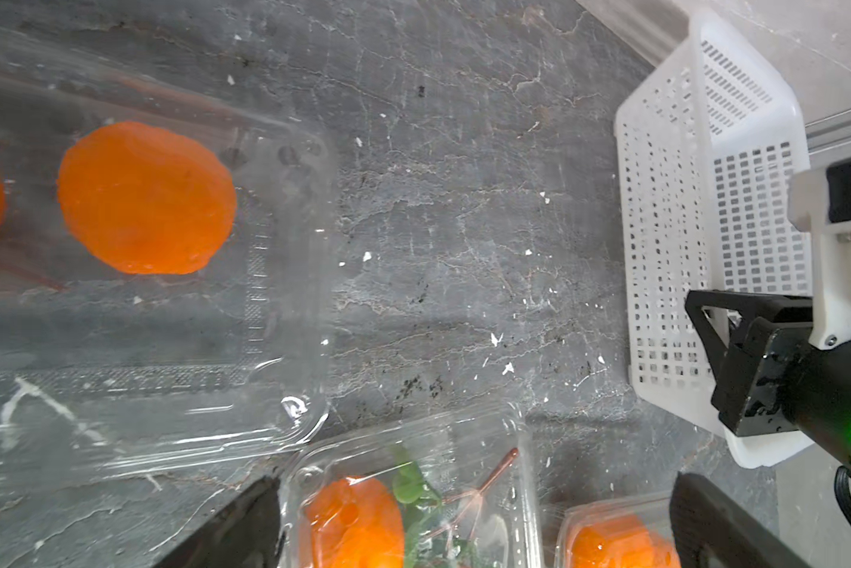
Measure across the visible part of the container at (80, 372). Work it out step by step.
Physical size ≈ 17.6 cm
Opposite edges: (121, 67), (121, 475)
Size in pixels = 475 − 67 = 408 px
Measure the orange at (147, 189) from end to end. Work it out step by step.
Physical size ≈ 5.6 cm
Opposite edges: (127, 272), (162, 128)
Size in pixels = √((162 − 127)² + (272 − 128)²) = 148 px
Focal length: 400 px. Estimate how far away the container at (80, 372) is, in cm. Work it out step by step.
Depth = focal length × physical size / size in pixels = 400 × 17.6 / 408 = 17.3 cm
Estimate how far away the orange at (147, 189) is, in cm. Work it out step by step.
Depth = focal length × physical size / size in pixels = 400 × 5.6 / 148 = 15.1 cm
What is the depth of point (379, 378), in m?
0.247
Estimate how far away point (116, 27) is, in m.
0.191
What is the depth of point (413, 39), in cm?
29.0
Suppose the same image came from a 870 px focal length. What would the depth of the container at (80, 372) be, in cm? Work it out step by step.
Depth = focal length × physical size / size in pixels = 870 × 17.6 / 408 = 37.5 cm
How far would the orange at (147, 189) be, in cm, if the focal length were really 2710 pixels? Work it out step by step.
Depth = focal length × physical size / size in pixels = 2710 × 5.6 / 148 = 102.5 cm
